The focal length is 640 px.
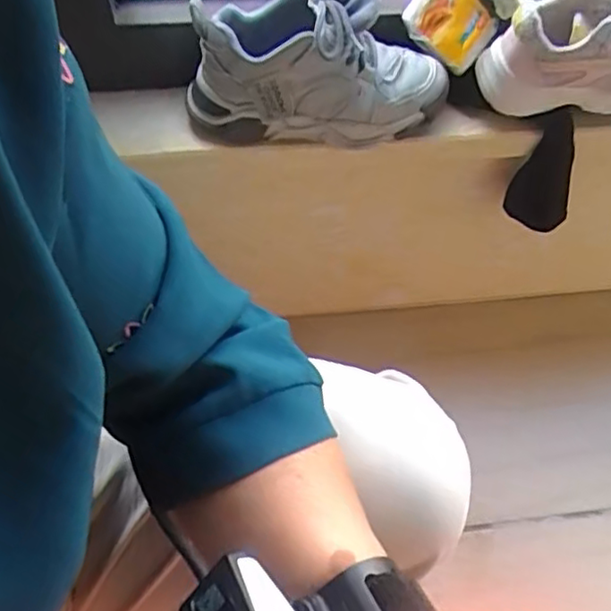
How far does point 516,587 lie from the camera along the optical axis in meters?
0.681

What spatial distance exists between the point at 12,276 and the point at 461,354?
68.5 centimetres

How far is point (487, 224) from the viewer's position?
0.712 m

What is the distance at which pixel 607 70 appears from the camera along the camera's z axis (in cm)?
52.7

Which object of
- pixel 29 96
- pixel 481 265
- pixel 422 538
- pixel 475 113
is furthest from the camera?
pixel 481 265

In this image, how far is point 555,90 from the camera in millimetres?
535

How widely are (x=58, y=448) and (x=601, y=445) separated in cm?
70.0

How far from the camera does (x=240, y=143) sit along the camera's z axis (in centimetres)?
55.6

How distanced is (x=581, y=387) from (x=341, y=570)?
626 millimetres

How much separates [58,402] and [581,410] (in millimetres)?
708

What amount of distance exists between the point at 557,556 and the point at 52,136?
2.240 ft

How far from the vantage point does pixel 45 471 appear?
0.693ft

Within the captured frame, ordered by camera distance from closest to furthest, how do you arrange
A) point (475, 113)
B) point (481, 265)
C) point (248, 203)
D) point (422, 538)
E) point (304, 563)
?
point (304, 563), point (422, 538), point (475, 113), point (248, 203), point (481, 265)

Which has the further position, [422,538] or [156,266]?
[422,538]

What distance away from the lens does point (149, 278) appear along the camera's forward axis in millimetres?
269

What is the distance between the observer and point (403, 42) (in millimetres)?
559

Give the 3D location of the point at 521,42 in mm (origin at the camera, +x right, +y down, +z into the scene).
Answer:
(174, -211, 509)

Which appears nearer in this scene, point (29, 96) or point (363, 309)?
point (29, 96)

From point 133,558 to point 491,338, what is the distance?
22.33 inches

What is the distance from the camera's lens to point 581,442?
0.752 metres

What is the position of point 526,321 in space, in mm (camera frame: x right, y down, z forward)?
(287, 21, 829)

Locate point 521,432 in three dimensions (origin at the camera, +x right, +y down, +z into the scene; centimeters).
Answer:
(25.3, 14.9, 75.1)
